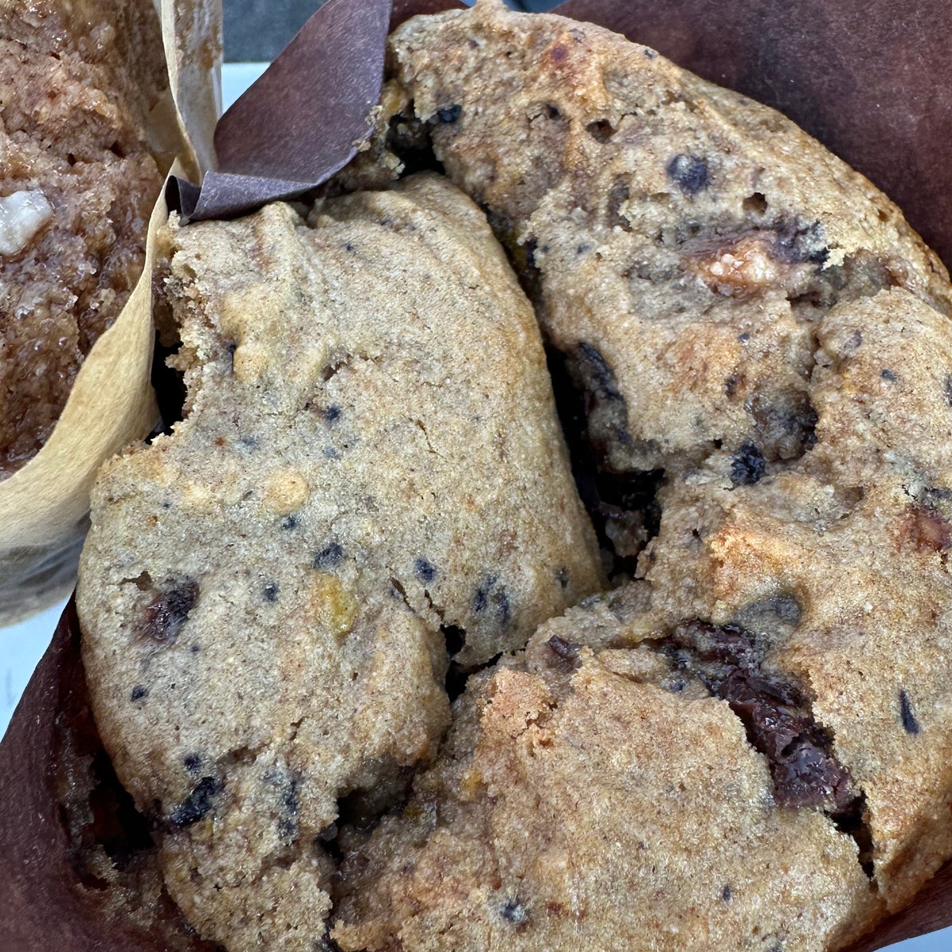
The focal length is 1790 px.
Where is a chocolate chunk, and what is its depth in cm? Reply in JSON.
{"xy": [788, 740], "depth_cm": 14.3}
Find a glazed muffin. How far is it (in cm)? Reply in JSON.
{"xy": [748, 584], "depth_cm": 14.4}
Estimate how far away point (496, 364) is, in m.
0.151
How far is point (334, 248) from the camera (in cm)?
15.2
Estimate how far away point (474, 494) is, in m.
0.149
